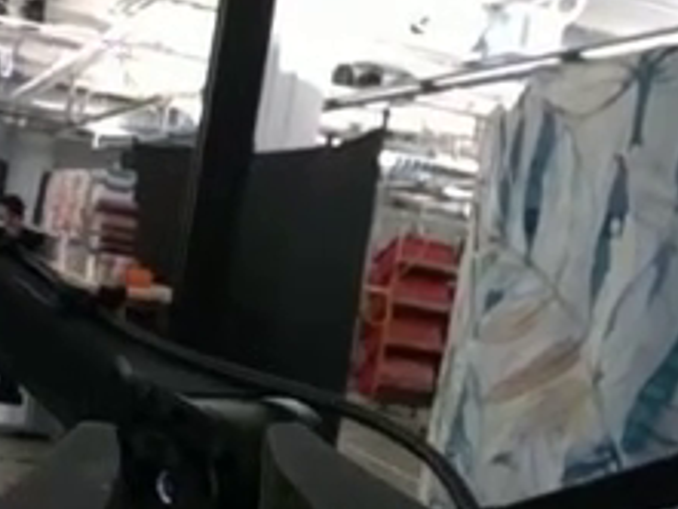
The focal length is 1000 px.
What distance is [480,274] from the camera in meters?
2.679

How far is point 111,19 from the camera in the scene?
201.60 inches

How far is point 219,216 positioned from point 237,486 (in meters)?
0.437

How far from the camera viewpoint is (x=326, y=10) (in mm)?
4792

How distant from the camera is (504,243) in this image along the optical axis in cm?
259.7

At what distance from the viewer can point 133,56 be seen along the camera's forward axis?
5.250 metres

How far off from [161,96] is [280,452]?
539.0 cm

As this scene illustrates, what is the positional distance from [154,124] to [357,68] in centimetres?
118.8

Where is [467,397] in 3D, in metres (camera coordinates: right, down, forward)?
(0.310, 0.364, 2.641)

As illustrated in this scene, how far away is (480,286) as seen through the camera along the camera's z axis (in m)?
2.670

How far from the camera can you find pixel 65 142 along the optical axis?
5.334 metres

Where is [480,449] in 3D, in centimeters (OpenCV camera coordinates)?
(33.1, 48.1, 256.1)

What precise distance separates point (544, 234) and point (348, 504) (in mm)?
2408

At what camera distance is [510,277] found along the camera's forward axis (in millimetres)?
2546

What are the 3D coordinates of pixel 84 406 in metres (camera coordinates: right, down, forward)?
(-0.097, 0.058, 0.368)

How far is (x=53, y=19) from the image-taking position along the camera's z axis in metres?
5.104
